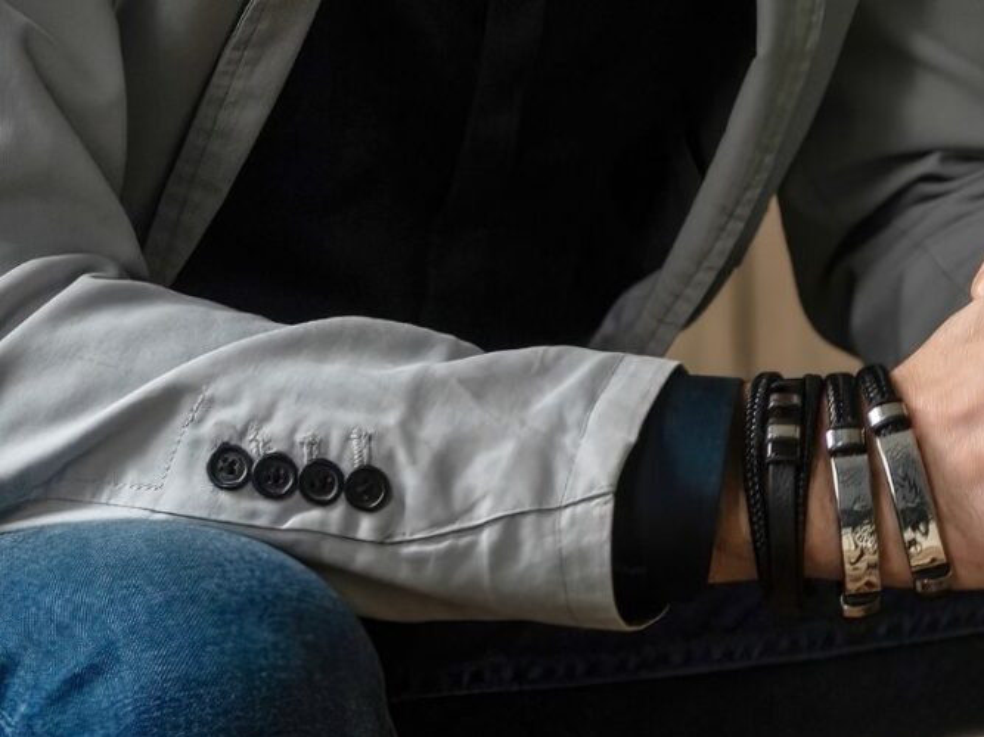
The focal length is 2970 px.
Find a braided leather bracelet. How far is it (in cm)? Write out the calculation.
Position in the image: (905, 481)
Edge pixels: (872, 366), (939, 591)
Size in pixels = √((939 − 872)² + (591 − 366)²) = 235 px
Real size ≈ 7.0 cm
Distance = focal length × real size / size in pixels = 2970 × 7.0 / 235 = 88.5 cm
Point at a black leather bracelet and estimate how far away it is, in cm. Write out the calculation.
Position in the image: (851, 497)
Edge pixels: (838, 373), (863, 618)
Size in pixels = √((863 − 838)² + (618 − 373)²) = 246 px
Real size ≈ 7.3 cm
Distance = focal length × real size / size in pixels = 2970 × 7.3 / 246 = 88.1 cm
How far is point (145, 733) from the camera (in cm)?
73.1
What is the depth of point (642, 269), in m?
1.149
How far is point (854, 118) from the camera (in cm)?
117.6
